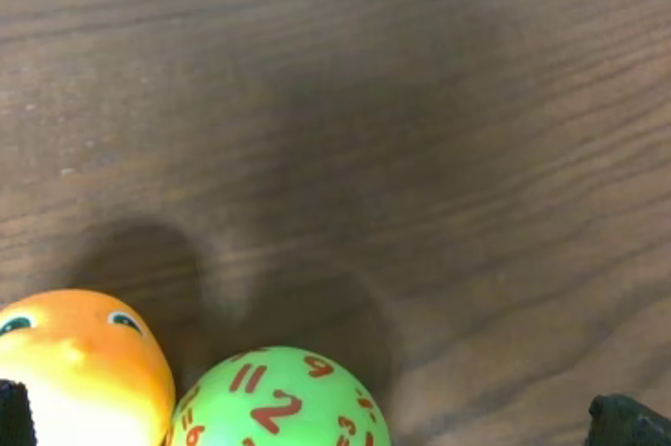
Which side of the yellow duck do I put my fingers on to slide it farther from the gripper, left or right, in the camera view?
Right.
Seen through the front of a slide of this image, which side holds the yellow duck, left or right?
Left.
